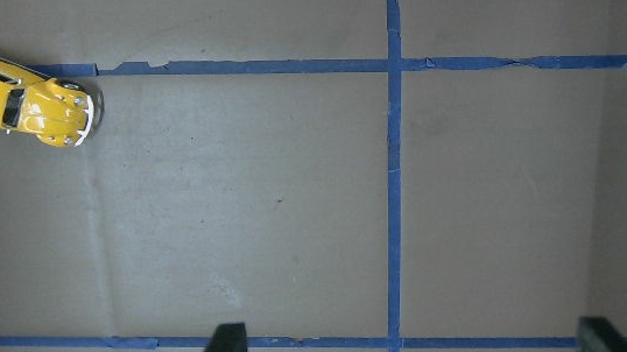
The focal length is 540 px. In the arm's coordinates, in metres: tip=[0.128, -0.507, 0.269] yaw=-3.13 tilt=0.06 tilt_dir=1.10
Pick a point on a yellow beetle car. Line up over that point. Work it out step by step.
Yellow beetle car: at (41, 105)
Where the gripper would land: (392, 155)
Error right in the image ~ -0.262 m
Error up in the image ~ 0.047 m
Image right, in the arm's axes = (cos(yaw), sin(yaw)) = (cos(-3.13), sin(-3.13)) = (-1.000, -0.012)
Image up, in the arm's axes = (-sin(yaw), cos(yaw)) = (0.012, -1.000)
Move = error right * image right + error up * image up = -0.262 * (-1.000, -0.012) + 0.047 * (0.012, -1.000) = (0.263, -0.044) m
New position = tip + move = (0.128, -0.507) + (0.263, -0.044) = (0.391, -0.551) m
Distance to move = sqrt(0.263**2 + (-0.044)**2) = 0.267 m
Lined up to begin with (within 0.02 m)? 0.267 >= 0.02, so no
